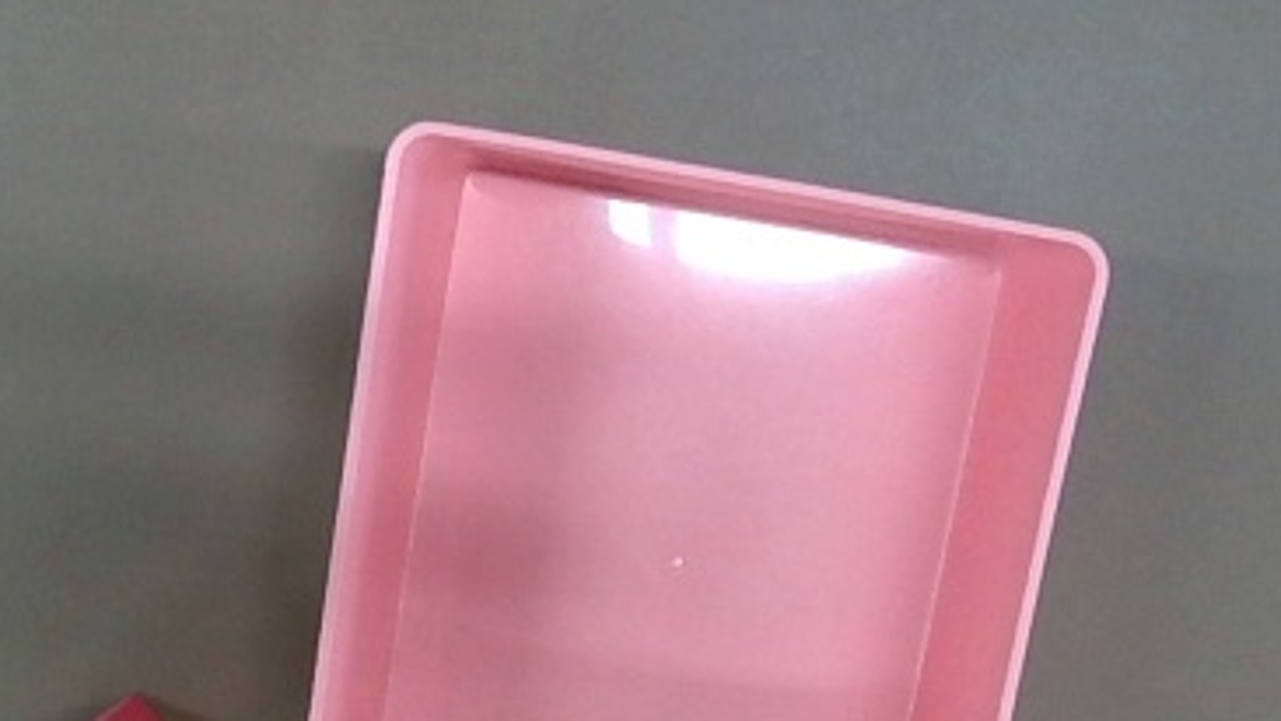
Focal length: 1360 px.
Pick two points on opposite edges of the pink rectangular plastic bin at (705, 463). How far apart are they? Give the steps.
Real size ≈ 23.9 cm
Opposite edges: (333, 561), (1016, 680)
Size in pixels = √((1016 − 333)² + (680 − 561)²) = 693 px
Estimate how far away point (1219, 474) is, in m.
0.55
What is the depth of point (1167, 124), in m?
0.53
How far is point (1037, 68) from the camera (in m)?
0.53
